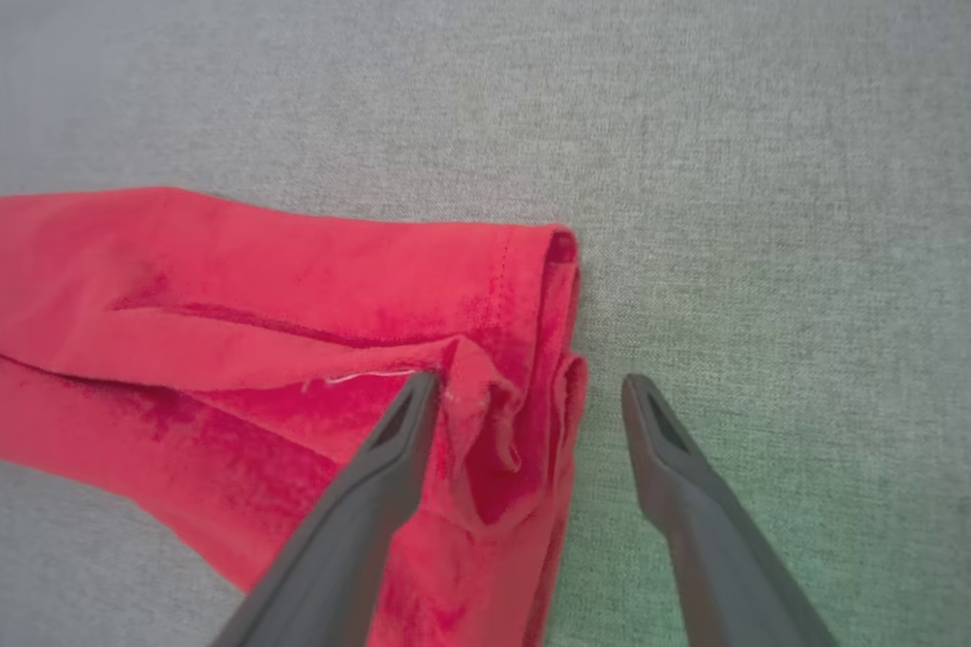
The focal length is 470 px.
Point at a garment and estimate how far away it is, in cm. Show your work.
Pixel: (177, 337)
Edge pixels: (225, 575), (261, 209)
Span in the image = sqrt((261 - 225)**2 + (575 - 209)**2) = 368 px
Actual span ~ 11.7 cm
Depth = focal length * actual span / span in the image = 470 * 11.7 / 368 = 14.9 cm
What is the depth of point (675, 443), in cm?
8.7
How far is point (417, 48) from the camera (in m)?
0.188
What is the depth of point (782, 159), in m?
0.140
